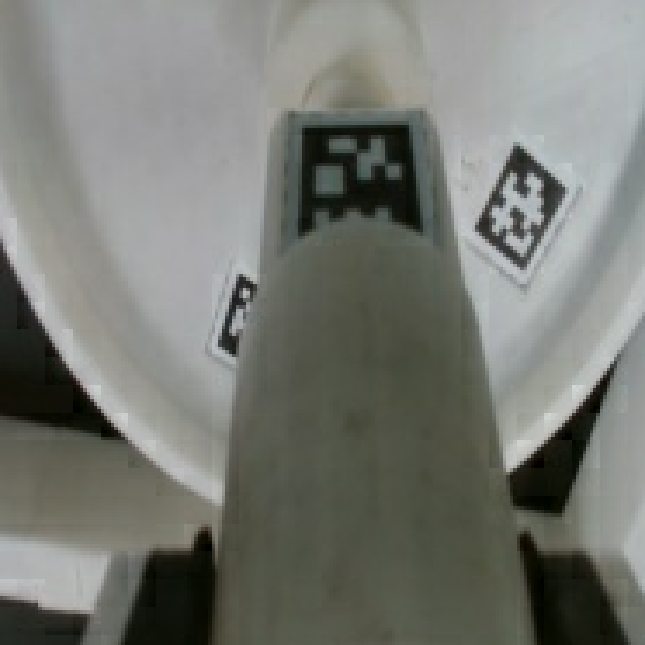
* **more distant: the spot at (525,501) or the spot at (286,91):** spot at (525,501)
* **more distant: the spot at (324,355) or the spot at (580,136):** spot at (580,136)
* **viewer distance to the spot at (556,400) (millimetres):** 168
